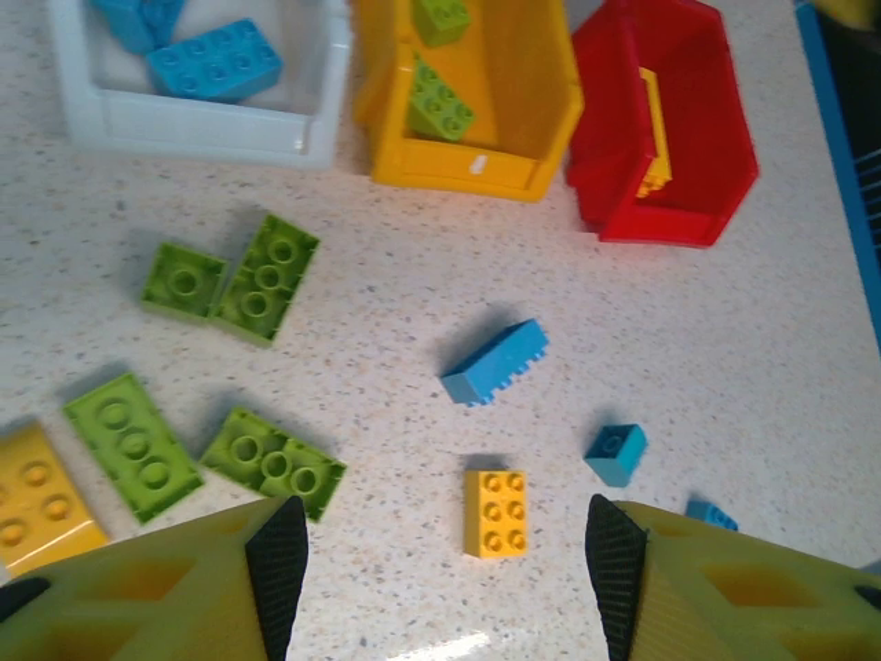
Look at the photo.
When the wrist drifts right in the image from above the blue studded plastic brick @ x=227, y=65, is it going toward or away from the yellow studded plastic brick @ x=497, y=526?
toward
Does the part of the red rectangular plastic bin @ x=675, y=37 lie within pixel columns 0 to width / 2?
no
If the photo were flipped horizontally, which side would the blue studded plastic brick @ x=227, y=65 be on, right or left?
right
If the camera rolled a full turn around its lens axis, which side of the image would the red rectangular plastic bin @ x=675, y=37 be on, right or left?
right
